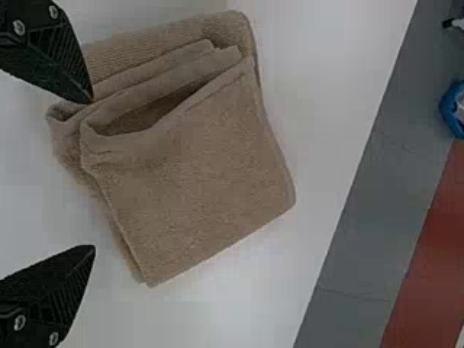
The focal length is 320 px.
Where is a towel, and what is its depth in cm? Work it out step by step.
Location: (168, 148)
Opposite edges: (137, 34), (199, 262)
Span in pixels = √((199 − 137)² + (262 − 34)²) = 236 px
Actual span ≈ 20.3 cm
Distance = focal length × actual span ÷ span in pixels = 320 × 20.3 ÷ 236 = 27.5 cm
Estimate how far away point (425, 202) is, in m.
1.80
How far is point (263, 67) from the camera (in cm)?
33.6
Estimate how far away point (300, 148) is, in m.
0.37
